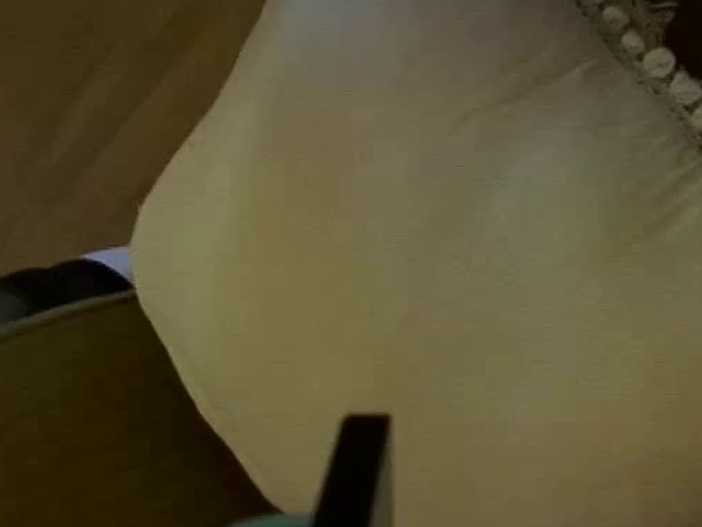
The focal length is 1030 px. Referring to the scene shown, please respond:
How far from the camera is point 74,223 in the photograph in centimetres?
190.8

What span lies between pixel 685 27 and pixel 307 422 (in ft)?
1.063

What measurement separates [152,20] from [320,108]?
1122mm

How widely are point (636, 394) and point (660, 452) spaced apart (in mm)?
34

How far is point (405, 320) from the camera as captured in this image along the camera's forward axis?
1.843 ft

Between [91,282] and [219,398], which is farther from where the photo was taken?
[91,282]

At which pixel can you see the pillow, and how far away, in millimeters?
(521, 247), 518 millimeters

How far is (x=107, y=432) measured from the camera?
872mm

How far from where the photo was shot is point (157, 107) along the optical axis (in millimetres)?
1664

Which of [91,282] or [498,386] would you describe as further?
[91,282]

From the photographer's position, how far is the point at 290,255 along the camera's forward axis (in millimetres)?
615

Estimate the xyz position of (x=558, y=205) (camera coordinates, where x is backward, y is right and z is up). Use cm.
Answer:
(-51.4, 10.5, 2.9)

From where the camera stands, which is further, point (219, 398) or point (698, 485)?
point (219, 398)

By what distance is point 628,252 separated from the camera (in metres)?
0.505

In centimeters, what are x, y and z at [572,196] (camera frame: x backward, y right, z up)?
(-51.3, 11.2, 3.4)

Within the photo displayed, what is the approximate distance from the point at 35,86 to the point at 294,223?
56.10 inches

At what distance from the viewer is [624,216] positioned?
0.508 m

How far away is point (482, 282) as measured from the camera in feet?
1.735
